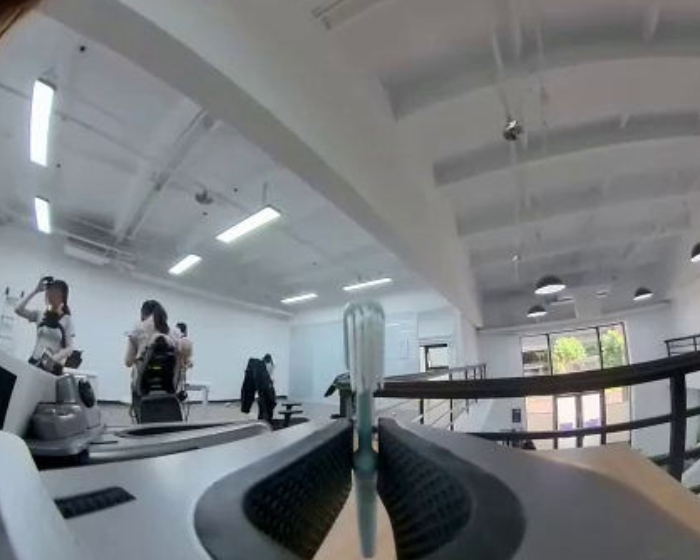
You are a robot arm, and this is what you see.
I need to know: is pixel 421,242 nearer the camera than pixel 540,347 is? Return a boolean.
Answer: True
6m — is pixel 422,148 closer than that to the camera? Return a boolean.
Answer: True
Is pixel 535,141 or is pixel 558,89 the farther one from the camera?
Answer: Pixel 535,141
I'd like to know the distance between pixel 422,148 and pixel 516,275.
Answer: 4.8m
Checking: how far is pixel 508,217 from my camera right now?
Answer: 4.4m
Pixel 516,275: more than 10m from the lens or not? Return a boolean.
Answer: False
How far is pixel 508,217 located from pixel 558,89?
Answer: 2.7m
